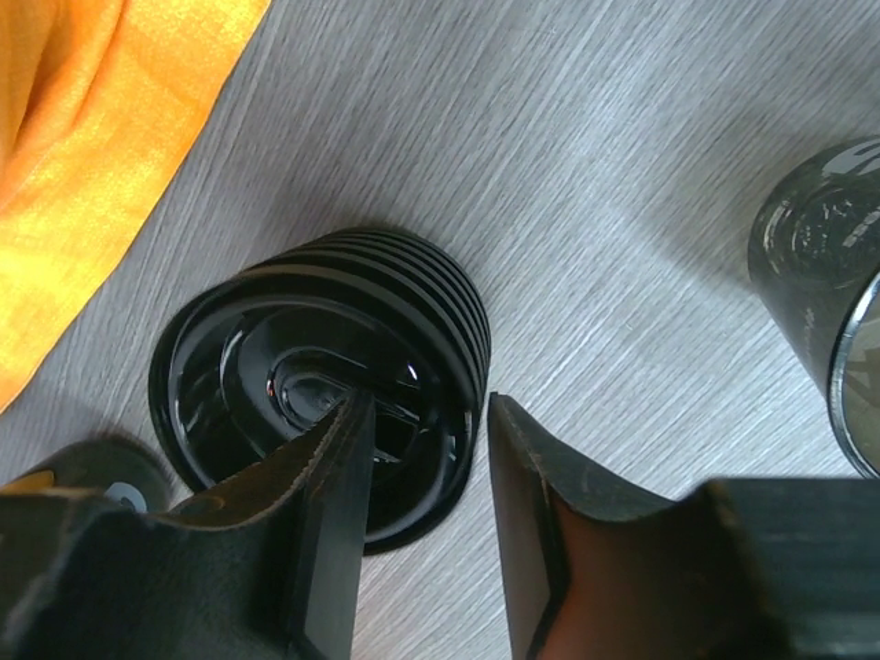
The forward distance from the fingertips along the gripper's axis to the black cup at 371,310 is 0.008 meters.
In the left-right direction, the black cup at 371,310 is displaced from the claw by 0.014 meters left.
